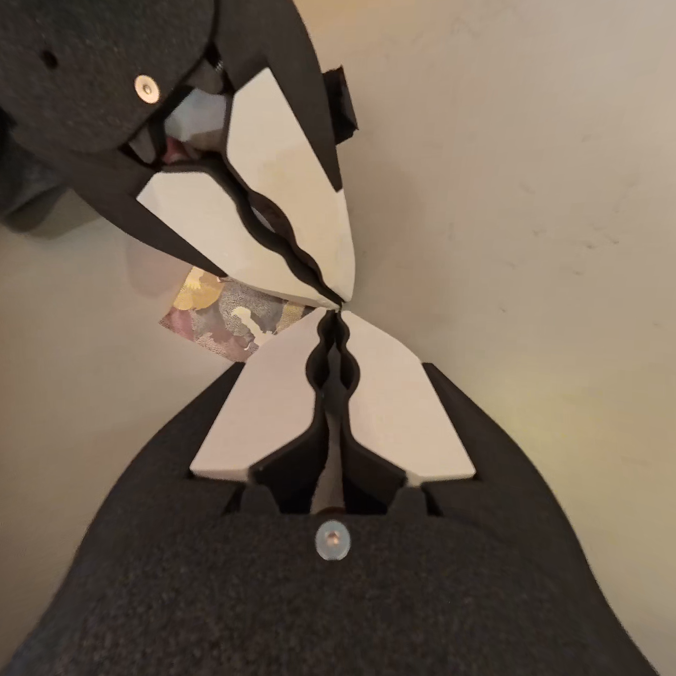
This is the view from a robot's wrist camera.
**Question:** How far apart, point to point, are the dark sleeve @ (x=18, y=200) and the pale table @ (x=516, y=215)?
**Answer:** 11.5 inches.

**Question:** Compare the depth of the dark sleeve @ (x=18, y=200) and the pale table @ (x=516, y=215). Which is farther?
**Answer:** The dark sleeve.

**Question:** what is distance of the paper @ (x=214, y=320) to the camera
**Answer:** 6.6 inches.

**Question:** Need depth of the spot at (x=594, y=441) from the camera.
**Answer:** 5.0 inches.

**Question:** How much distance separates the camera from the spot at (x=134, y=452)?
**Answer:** 6.4 inches.

